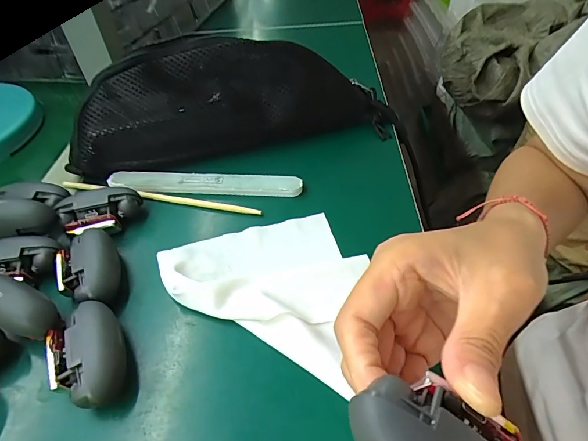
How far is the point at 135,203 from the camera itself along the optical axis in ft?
1.020

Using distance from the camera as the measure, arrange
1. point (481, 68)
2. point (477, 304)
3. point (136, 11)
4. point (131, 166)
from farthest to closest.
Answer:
point (481, 68), point (136, 11), point (131, 166), point (477, 304)

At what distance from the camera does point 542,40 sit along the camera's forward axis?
1.001 meters

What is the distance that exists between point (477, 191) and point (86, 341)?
3.952 ft

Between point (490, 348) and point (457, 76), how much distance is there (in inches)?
45.20

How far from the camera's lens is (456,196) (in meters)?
1.223

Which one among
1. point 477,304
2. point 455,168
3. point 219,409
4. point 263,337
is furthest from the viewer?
point 455,168

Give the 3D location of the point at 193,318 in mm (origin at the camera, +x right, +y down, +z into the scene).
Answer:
(-66, 64, 248)

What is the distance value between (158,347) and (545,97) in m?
0.335

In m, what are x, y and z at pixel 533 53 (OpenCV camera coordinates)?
(0.626, -0.436, 0.989)

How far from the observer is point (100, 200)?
29.5cm

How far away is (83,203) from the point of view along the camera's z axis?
29.5cm

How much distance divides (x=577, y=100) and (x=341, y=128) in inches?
7.65

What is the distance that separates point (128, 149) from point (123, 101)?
41 millimetres

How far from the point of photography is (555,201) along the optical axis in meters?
0.304

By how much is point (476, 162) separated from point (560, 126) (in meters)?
1.006

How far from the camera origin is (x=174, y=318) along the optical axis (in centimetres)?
24.9

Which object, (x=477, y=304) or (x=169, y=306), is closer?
(x=477, y=304)

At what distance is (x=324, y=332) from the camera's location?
233 millimetres

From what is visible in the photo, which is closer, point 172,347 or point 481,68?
point 172,347

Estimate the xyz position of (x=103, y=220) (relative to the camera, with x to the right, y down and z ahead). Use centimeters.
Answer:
(-14.8, 0.0, 29.4)

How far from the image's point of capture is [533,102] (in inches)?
12.10

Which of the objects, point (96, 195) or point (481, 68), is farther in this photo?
point (481, 68)
